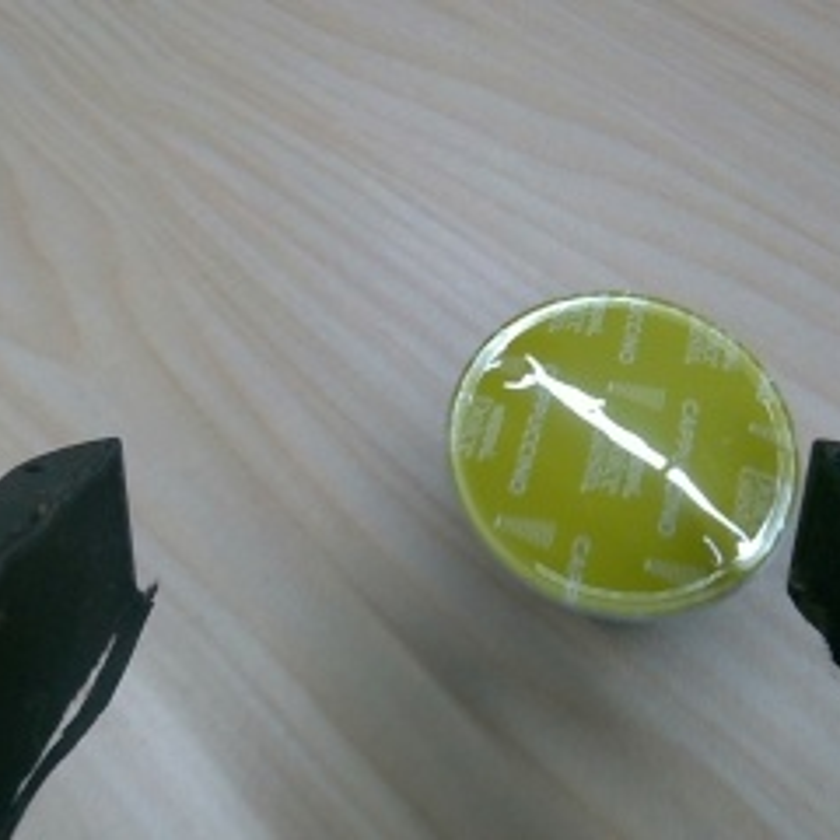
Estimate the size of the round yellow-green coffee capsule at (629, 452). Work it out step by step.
True size ≈ 5.0 cm
Edges: (459, 495), (785, 414)
Size in the image = sqrt((785 - 459)^2 + (495 - 414)^2) = 336 px
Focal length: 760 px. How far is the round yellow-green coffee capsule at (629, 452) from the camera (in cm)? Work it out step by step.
Depth = focal length * true size / size in the image = 760 * 5.0 / 336 = 11.3 cm
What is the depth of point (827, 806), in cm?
12.5
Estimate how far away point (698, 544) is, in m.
0.107
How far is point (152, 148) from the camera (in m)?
0.195
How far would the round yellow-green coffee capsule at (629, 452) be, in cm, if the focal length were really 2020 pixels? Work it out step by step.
Depth = focal length * true size / size in the image = 2020 * 5.0 / 336 = 30.1 cm
